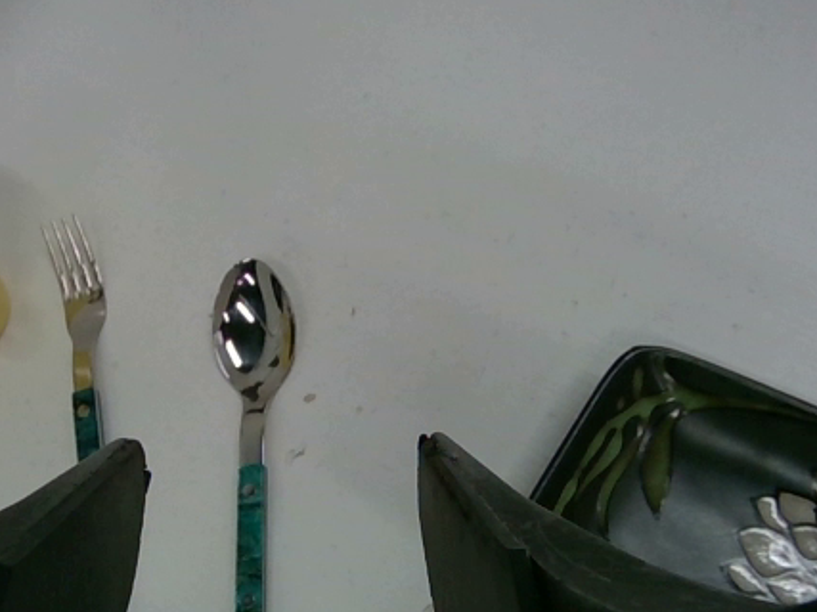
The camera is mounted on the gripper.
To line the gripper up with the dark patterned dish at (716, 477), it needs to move 15.6 centimeters right.
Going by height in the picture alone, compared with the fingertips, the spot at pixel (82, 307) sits higher.
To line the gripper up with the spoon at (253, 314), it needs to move 1.8 centimeters left.
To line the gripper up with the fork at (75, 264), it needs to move 12.0 centimeters left.
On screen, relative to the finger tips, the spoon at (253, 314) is higher.
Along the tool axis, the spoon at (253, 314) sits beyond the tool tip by 15.7 centimeters.
